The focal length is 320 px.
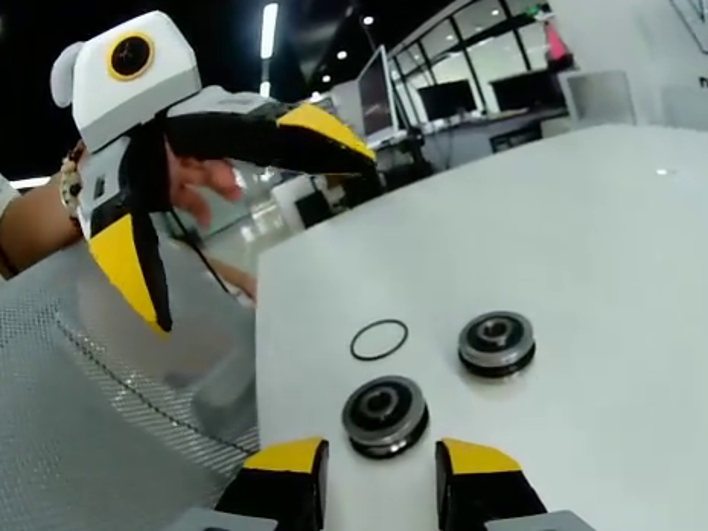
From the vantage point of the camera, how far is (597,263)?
0.196 metres

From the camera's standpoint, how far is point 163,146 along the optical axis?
0.163 m

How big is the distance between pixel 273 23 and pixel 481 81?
2579 millimetres

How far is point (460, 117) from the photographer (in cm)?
251.6

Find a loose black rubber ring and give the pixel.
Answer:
[378,338]

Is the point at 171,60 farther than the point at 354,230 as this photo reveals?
No

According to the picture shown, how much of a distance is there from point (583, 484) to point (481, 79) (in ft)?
14.285

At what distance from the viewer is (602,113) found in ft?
3.949

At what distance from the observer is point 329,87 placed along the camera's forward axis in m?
4.925

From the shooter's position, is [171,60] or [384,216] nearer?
[171,60]

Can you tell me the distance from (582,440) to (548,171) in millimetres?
489

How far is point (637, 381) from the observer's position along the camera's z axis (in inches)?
4.06

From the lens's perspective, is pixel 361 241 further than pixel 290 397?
Yes

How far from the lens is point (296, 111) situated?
136 mm

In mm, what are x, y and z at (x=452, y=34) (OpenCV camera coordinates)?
(1206, -3070, 3270)

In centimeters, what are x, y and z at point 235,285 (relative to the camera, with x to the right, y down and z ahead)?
(-36.0, 5.6, 92.5)

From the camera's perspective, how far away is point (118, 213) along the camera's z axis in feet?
0.386

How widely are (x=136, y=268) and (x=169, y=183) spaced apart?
0.093m
